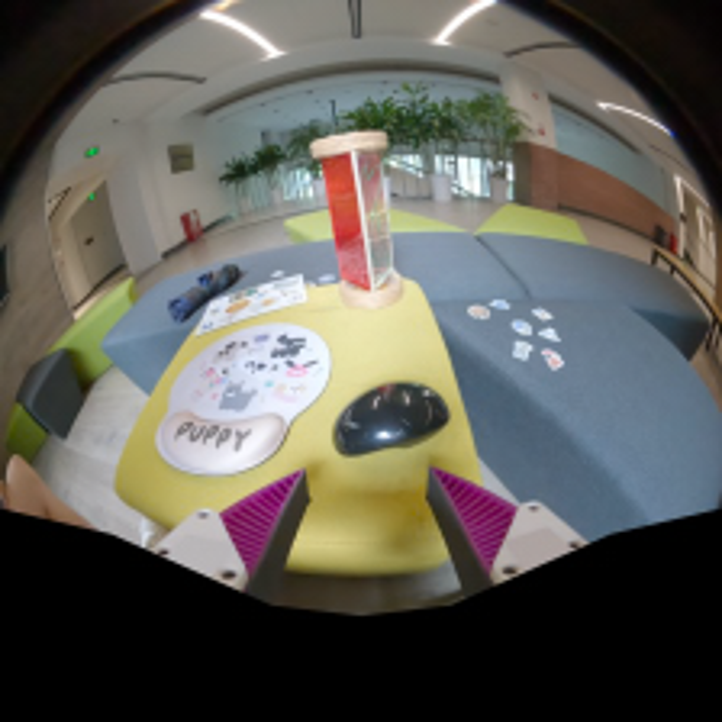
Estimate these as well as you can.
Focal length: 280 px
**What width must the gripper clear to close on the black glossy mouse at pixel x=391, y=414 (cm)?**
approximately 5.1 centimetres

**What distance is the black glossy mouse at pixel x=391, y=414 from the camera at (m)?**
approximately 0.230 metres

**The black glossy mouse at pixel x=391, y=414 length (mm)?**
approximately 95 millimetres

